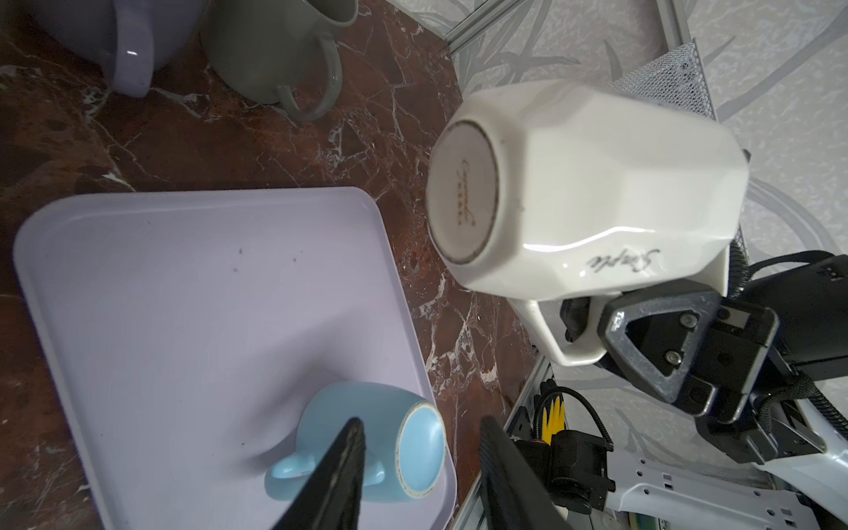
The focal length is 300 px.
Question: If this photo were turned upside down, would the cream mug at <587, 186> show up to the right or left of the blue mug at <404, 425>?
Answer: left

Question: Which horizontal direction in the camera image points from the blue mug at <404, 425> toward the cream mug at <587, 186>: left or right?
Answer: right

